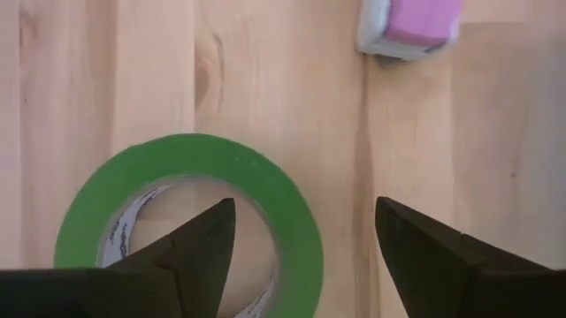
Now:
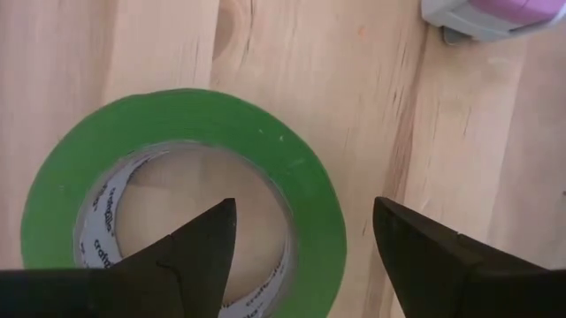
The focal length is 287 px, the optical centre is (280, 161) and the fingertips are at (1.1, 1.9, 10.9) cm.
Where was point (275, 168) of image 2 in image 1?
[253, 187]
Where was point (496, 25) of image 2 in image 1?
[412, 49]
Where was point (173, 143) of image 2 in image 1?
[169, 179]
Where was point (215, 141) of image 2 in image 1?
[201, 172]
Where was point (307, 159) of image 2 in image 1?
[278, 177]
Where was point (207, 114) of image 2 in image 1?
[192, 152]
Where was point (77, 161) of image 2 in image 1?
[94, 204]
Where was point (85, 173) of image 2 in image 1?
[101, 213]
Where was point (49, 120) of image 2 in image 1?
[69, 174]
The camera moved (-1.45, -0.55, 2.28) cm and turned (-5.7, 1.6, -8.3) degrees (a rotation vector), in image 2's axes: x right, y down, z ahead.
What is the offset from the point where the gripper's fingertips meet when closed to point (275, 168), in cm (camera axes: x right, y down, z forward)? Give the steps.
Same point in image 1: (253, 187)
Lens distortion: small
With the camera's turn undone = (253, 187) rotated by (5.7, -1.6, 8.3) degrees = (244, 154)
Shift in x = 244 - 275 = -31 px
Pixels from centre = 244 - 280 = -36 px
Depth = (focal length * move right - pixels from centre * move ahead) / shift = (287 * (-1.45) - (-36) * 2.28) / (-31) = (-416.15 - (-82.08)) / (-31) = -334.07 / (-31) = 10.8 cm
Right of the camera = (x - centre x) * depth / focal length = (275 - 280) * 10.8 / 287 = -0.2 cm
Down from the camera = (y - centre y) * depth / focal length = (168 - 161) * 10.8 / 287 = 0.3 cm
Offset = (right, down, depth) - fingertips = (-0.2, 0.3, 10.8) - (1.1, 1.9, 10.9) = (-1.3, -1.6, -0.1) cm
Between the fingers? maybe
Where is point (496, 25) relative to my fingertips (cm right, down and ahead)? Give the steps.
Same point in image 1: (412, 49)
Lens distortion: small
With the camera's turn undone = (412, 49) rotated by (5.7, -1.6, 8.3) degrees = (425, 37)
Shift in x = 425 - 496 = -71 px
Pixels from centre = 425 - 280 = 145 px
Depth = (focal length * move right - pixels from centre * move ahead) / shift = (287 * (-1.45) - 145 * 2.28) / (-71) = (-416.15 - 330.6) / (-71) = -746.75 / (-71) = 10.5 cm
Right of the camera: about 8.0 cm
Down from the camera: about -5.1 cm
Offset = (right, down, depth) - fingertips = (8.0, -5.1, 10.5) - (1.1, 1.9, 10.9) = (6.9, -7.0, -0.4) cm
Between the fingers? no
